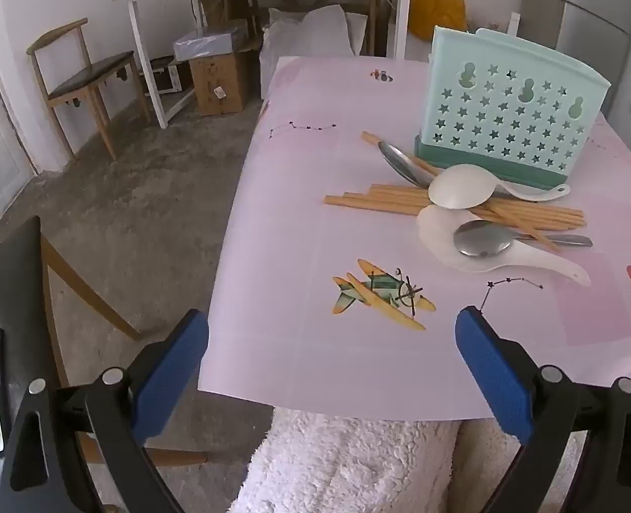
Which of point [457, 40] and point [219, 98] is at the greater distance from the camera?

point [219, 98]

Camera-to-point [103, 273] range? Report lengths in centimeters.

80.6 cm

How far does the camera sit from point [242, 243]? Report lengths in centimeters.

24.5 cm

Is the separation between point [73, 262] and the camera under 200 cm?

yes

